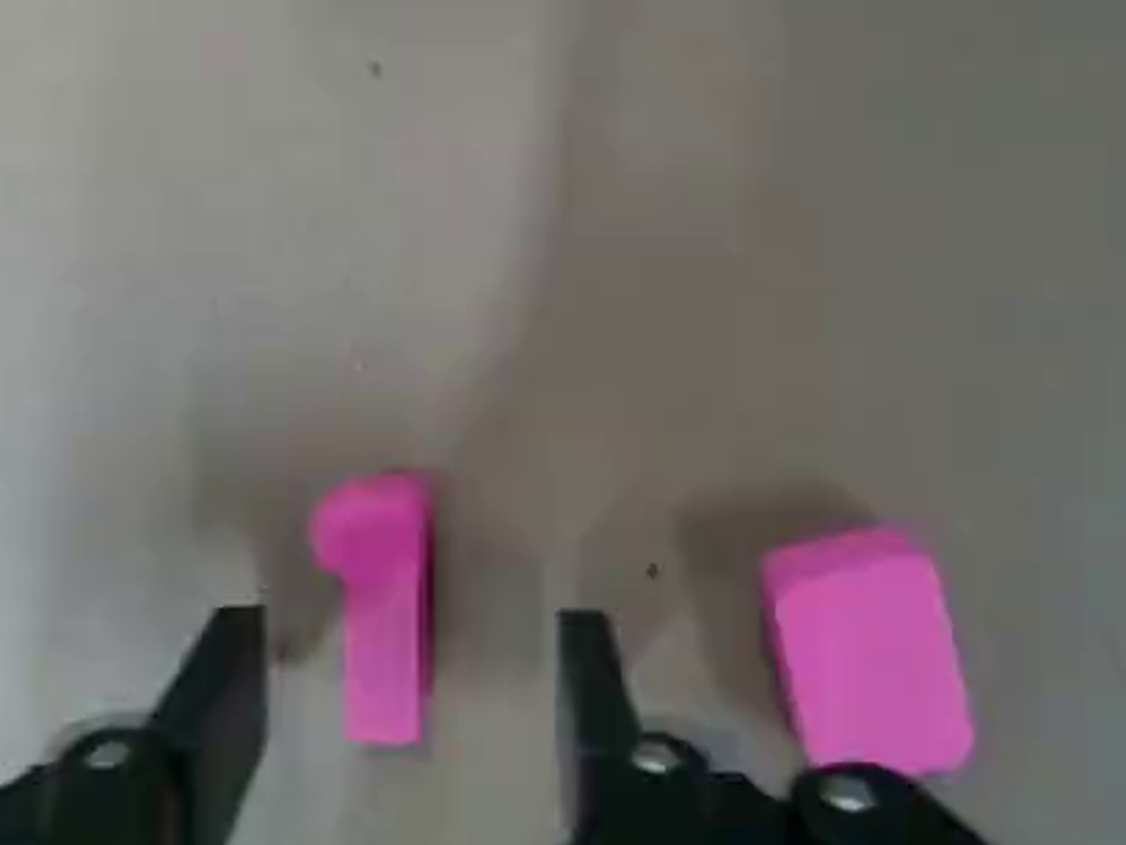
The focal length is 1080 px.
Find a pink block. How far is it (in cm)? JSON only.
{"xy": [856, 600], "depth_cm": 14.7}
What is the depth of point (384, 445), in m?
0.16
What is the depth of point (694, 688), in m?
0.16
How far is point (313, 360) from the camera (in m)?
0.16
